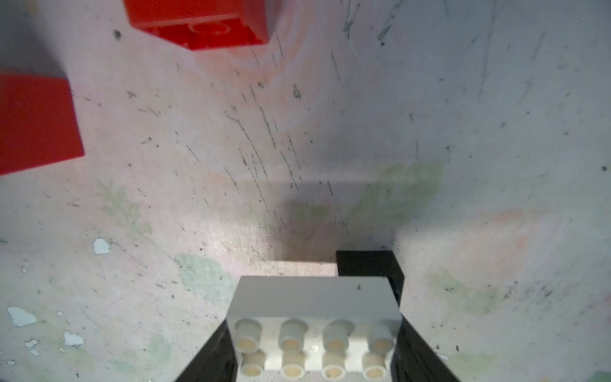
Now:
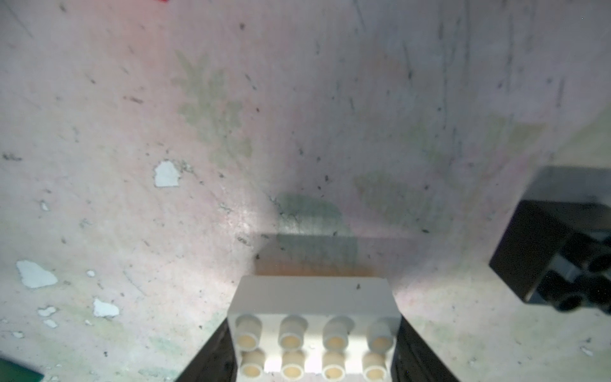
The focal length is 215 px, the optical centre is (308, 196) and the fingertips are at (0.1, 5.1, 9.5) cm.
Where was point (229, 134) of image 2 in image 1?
[135, 221]
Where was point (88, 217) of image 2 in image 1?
[54, 275]
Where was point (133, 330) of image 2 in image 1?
[95, 355]
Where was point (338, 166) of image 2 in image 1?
[209, 236]
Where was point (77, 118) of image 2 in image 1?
[41, 216]
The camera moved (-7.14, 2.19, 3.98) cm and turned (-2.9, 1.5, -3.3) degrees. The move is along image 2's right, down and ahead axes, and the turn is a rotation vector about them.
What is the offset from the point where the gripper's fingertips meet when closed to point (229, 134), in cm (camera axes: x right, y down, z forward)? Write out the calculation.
Match in image 1: (135, 221)
Lens distortion: small
Corrected for the turn = (135, 221) rotated by (2.9, -1.5, 3.3) degrees = (125, 200)
Shift in x = 125 - 229 = -104 px
Pixels from centre = 125 - 308 = -183 px
Depth = (focal length * move right - pixels from centre * move ahead) / shift = (215 * (-7.14) - (-183) * 3.98) / (-104) = (-1535.1 - (-728.34)) / (-104) = -806.76 / (-104) = 7.8 cm
Right of the camera: about -2.9 cm
Down from the camera: about -2.1 cm
Offset = (right, down, depth) - fingertips = (-2.9, -2.1, 7.8) - (0.1, 5.1, 9.5) = (-3.0, -7.2, -1.7) cm
Between the fingers? no
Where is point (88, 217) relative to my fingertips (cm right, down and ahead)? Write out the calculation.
Match in image 1: (54, 275)
Lens distortion: small
Corrected for the turn = (54, 275) rotated by (2.9, -1.5, 3.3) degrees = (40, 250)
Shift in x = 40 - 88 = -48 px
Pixels from centre = 40 - 308 = -268 px
Depth = (focal length * move right - pixels from centre * move ahead) / shift = (215 * (-7.14) - (-268) * 3.98) / (-48) = (-1535.1 - (-1066.64)) / (-48) = -468.46 / (-48) = 9.8 cm
Right of the camera = (x - centre x) * depth / focal length = (88 - 308) * 9.8 / 215 = -10.0 cm
Down from the camera = (y - centre y) * depth / focal length = (217 - 196) * 9.8 / 215 = 1.0 cm
Offset = (right, down, depth) - fingertips = (-10.0, 1.0, 9.8) - (0.1, 5.1, 9.5) = (-10.1, -4.1, 0.3) cm
Between the fingers? no
